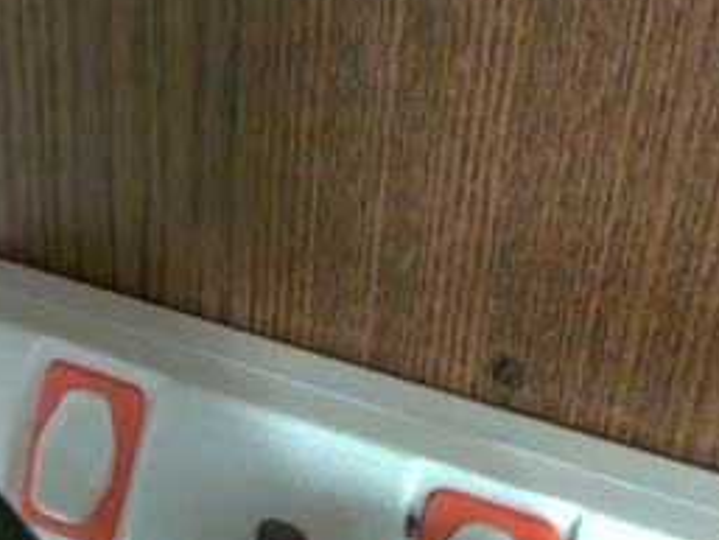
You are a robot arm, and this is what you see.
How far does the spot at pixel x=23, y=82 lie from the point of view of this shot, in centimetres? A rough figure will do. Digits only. 14
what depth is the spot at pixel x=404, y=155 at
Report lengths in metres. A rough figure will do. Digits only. 0.12
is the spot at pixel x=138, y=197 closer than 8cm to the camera no
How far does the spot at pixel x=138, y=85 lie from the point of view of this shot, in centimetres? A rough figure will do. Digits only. 13
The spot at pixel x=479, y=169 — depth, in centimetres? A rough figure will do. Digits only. 11
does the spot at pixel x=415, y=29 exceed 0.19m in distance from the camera no
